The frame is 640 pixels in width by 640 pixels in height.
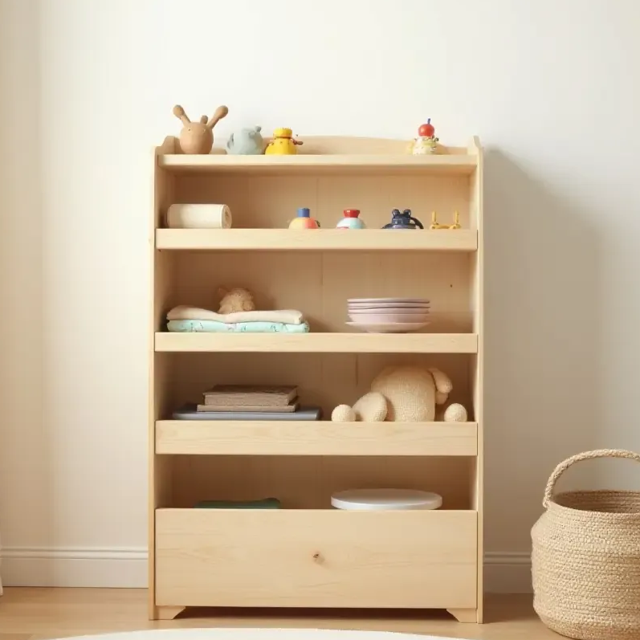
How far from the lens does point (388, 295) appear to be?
3019 mm

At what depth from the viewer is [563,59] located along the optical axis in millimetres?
2987

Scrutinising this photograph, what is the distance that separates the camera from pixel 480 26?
2.99 m

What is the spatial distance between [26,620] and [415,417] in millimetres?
1093

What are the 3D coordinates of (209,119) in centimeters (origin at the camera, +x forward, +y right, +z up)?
(302, -31, 56)

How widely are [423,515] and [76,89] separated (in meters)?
1.52

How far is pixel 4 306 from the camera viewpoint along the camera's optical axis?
121 inches

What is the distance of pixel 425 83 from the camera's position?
9.85ft

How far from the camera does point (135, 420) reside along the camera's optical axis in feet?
10.00

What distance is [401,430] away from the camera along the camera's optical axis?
270 cm

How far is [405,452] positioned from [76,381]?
0.98 m

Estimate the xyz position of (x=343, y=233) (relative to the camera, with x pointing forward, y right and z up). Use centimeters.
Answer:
(272, 6, 22)

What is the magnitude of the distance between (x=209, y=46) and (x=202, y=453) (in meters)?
1.14

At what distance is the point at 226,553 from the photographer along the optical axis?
8.88 ft

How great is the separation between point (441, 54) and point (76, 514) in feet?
5.40

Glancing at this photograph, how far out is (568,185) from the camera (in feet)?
9.85

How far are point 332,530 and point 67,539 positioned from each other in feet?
2.75

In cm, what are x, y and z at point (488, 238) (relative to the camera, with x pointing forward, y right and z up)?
(302, 47, 23)
